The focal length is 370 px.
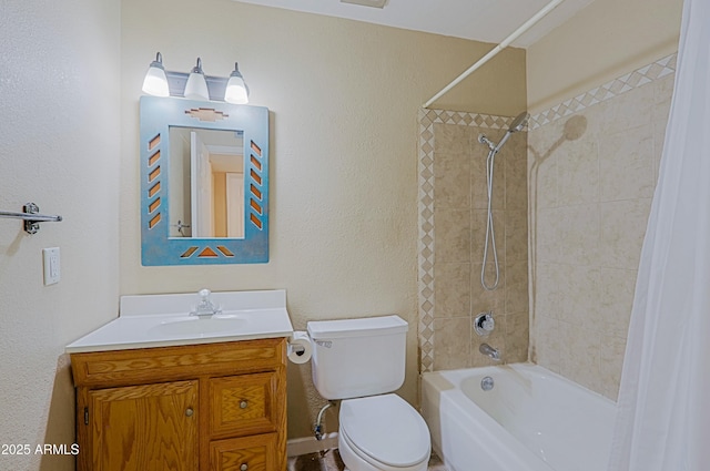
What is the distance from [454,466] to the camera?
5.82 feet

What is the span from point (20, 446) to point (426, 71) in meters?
2.43

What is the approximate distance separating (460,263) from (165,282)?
1.64 m

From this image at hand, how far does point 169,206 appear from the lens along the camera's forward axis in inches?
72.7

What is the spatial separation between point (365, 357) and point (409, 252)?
666 millimetres

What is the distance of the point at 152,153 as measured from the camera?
1.82 m

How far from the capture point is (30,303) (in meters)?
1.14

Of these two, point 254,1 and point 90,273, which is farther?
point 254,1

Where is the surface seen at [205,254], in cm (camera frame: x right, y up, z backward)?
(-77, -10, -189)

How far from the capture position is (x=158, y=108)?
1.82m

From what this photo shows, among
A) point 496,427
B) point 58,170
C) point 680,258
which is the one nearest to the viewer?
point 680,258

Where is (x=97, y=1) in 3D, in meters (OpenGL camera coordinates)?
(-1.11, 1.01, -1.57)

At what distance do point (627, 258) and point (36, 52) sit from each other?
2480mm

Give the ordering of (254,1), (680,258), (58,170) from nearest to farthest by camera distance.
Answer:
(680,258) < (58,170) < (254,1)

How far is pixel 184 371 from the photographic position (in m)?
1.44

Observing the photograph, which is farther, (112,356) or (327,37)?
(327,37)

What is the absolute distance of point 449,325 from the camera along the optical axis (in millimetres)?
2197

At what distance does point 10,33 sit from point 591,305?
257 centimetres

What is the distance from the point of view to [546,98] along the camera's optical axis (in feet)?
7.40

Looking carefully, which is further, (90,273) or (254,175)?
(254,175)

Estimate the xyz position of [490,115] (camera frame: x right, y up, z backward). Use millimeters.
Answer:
(858, 756, -2309)

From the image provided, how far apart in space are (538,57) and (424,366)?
205cm

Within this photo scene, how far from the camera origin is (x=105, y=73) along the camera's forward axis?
166cm
